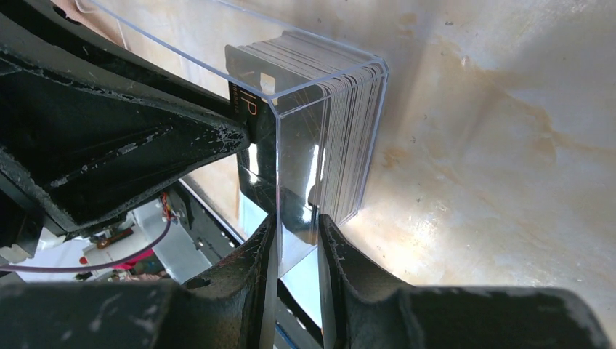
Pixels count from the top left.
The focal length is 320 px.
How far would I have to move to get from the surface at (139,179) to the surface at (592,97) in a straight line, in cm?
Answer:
My estimate is 16.3cm.
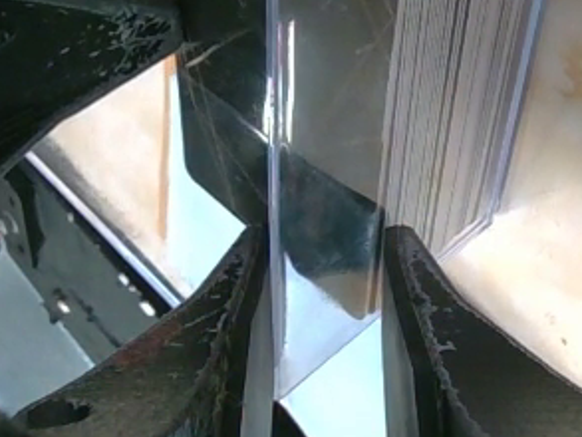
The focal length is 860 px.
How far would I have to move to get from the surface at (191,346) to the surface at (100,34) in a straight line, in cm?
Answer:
My estimate is 6.9cm.
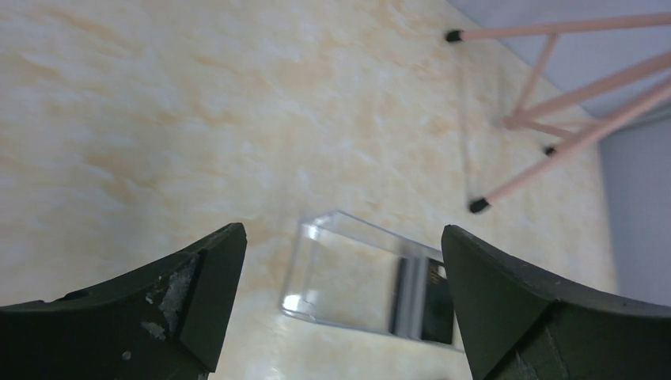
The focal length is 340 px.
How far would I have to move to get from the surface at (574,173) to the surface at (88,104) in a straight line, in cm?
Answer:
My estimate is 81.2cm.
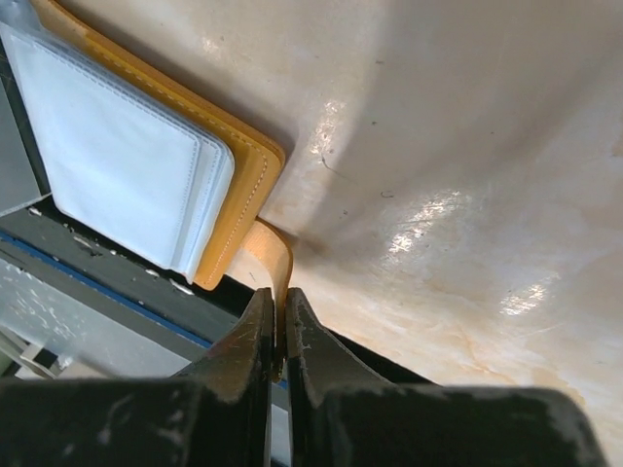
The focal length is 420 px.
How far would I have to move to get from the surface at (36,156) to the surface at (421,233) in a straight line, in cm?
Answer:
My estimate is 13.3cm.
